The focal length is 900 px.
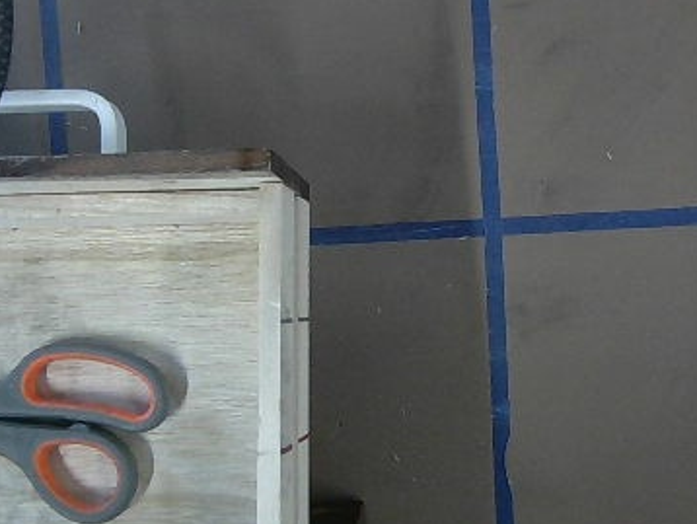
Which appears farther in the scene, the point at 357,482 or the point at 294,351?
the point at 357,482

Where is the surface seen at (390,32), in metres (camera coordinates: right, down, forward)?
(0.023, -0.126, 0.494)

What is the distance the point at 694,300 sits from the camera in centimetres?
48.9

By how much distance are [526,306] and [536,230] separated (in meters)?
0.04

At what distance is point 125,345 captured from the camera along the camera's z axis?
42.1 cm

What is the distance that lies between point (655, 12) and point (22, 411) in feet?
1.23

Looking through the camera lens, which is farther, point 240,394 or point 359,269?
point 359,269

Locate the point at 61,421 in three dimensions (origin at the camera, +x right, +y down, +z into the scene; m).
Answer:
(-0.129, 0.072, 0.418)

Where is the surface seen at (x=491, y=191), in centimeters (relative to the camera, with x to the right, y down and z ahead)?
(7.9, -3.9, 49.6)

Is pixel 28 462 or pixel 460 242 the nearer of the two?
pixel 28 462

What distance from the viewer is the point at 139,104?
20.34 inches

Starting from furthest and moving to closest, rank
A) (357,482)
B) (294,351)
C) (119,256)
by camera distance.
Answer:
1. (357,482)
2. (119,256)
3. (294,351)

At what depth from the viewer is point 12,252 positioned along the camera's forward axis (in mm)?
432

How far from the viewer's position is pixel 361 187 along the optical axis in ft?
1.66

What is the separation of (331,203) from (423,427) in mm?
138

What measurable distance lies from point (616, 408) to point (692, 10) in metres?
0.22

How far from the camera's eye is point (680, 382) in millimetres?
494

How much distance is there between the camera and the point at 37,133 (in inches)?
20.71

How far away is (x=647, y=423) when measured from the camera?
49.9 centimetres

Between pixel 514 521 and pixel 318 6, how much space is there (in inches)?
12.20

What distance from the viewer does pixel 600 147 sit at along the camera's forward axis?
0.49 meters

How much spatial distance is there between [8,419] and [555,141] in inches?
12.15

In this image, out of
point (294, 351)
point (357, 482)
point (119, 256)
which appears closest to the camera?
point (294, 351)
